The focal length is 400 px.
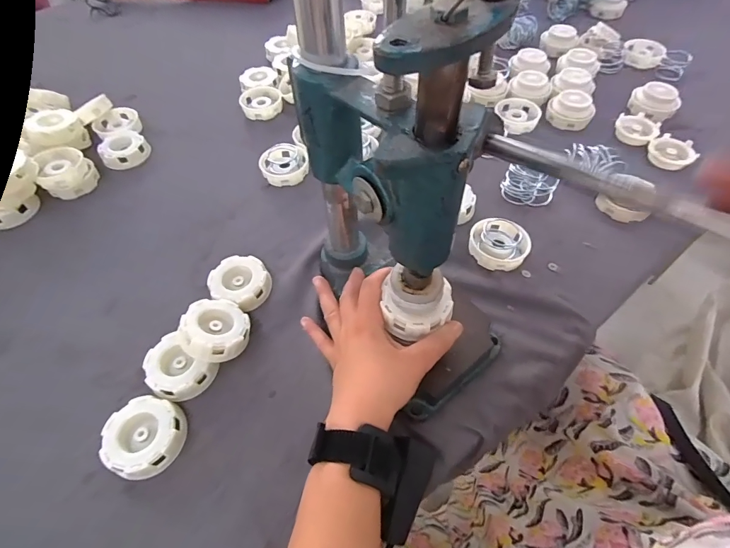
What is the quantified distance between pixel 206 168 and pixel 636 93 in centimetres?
66.7

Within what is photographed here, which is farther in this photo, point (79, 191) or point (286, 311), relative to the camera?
point (79, 191)

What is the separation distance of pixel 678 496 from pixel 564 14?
2.860 ft

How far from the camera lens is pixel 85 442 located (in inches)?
14.23

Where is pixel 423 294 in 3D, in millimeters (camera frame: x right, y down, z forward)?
(45, 16, 306)

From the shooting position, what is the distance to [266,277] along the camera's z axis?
435 mm

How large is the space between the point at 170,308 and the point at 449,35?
0.40 metres

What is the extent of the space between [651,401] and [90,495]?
2.023 feet

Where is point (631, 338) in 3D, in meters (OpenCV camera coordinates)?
(0.668, 0.162, 0.991)

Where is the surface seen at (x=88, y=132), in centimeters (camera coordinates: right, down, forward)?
(-42.2, -21.6, 60.3)

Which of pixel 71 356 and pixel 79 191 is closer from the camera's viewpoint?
pixel 71 356

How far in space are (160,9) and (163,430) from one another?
0.96 meters

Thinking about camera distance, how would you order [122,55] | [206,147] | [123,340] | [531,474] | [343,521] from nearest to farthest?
[343,521], [123,340], [531,474], [206,147], [122,55]

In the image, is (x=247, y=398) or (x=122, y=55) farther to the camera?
(x=122, y=55)

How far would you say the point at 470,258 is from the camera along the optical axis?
460 mm

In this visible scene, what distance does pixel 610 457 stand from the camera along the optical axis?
44.1 cm

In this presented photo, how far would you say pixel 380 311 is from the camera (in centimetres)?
33.3

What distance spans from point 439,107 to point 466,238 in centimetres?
30.3

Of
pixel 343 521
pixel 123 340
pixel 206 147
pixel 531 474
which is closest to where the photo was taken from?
pixel 343 521

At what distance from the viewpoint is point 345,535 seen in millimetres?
237

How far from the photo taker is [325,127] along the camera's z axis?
0.28 m

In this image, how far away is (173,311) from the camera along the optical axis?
43.3cm

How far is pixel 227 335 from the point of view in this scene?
0.38 metres
